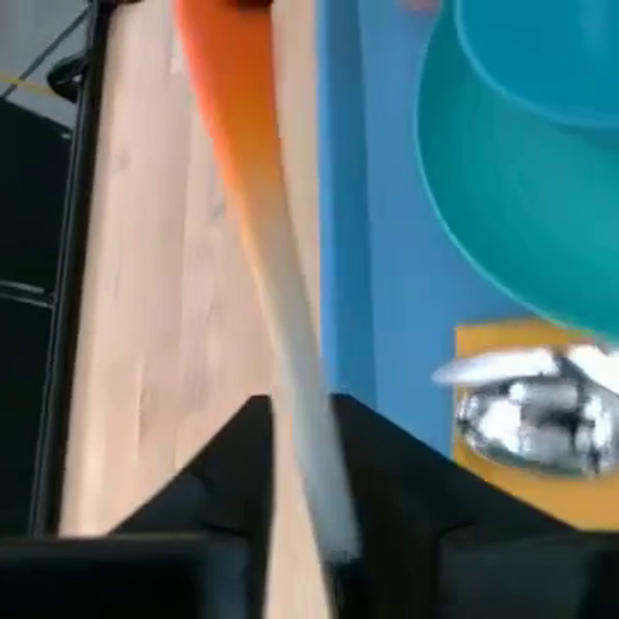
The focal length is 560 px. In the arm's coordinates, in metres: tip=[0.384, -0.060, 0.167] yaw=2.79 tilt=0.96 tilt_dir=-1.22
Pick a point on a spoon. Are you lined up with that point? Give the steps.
Spoon: pixel (552, 427)
Spot straight below the gripper: (539, 456)
Offset right in the image ≈ 0.007 m
Offset up in the image ≈ 0.010 m
Image right, in the arm's axes = (cos(yaw), sin(yaw)) = (cos(2.79), sin(2.79)) = (-0.939, 0.344)
Image up, in the arm's axes = (-sin(yaw), cos(yaw)) = (-0.344, -0.939)
Move = offset right × image right + offset up × image up = 0.007 × (-0.939, 0.344) + 0.010 × (-0.344, -0.939) = (-0.010, -0.007) m
Goal = tip + move = (0.384, -0.060) + (-0.010, -0.007) = (0.374, -0.067) m
Distance to move = √((-0.010)² + (-0.007)²) = 0.012 m
Lined up (within 0.02 m)? 0.012 < 0.02, so yes
